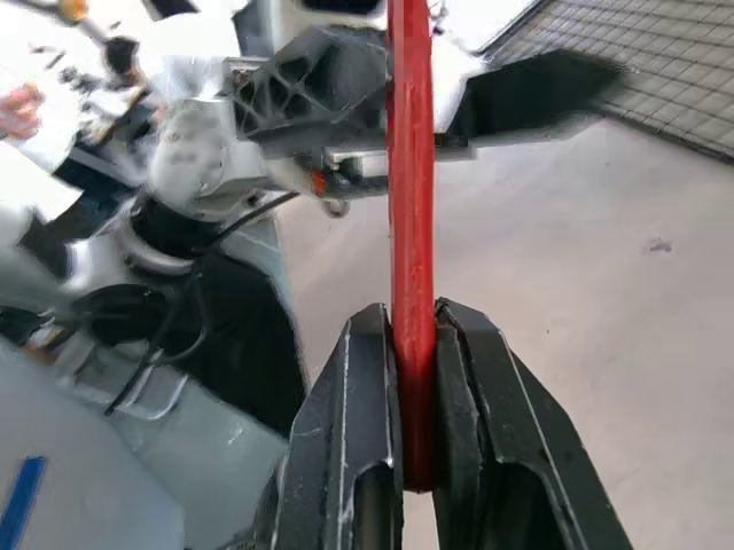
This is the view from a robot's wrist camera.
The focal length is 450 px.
From the camera's point of view, is the surface at column 455, row 317 or the surface at column 26, row 254 farther away? Answer: The surface at column 26, row 254.
Of the surface at column 637, row 262 and the surface at column 84, row 328, which sits deeper in the scene? Answer: The surface at column 84, row 328.
Give the depth of the surface at column 582, row 180 relative to the camera. Answer: 22.6 centimeters.
depth from camera for the surface at column 193, row 203 Answer: 26.8 centimeters.
Is the gap between the camera and the surface at column 429, row 285 smaller than 3 centimeters? Write 1 for yes and 0 for no. Answer: 0
What is the Euclidean distance between the surface at column 582, row 180 and the surface at column 84, row 328? Answer: 31.1 centimeters.
If you measured straight from the surface at column 637, row 262 to the surface at column 455, row 317 with a ruler, what would you get? Answer: 14.3 centimeters.
Between the surface at column 193, row 203 and the surface at column 26, row 254, how far is it? Answer: 10.2 centimeters.
